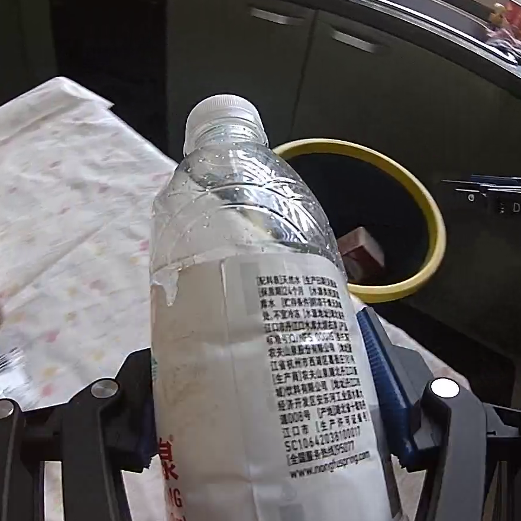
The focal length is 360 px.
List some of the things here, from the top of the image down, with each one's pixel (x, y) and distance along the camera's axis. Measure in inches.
1. black trash can: [356, 185], 19.2 in
2. brown box: [362, 258], 18.2 in

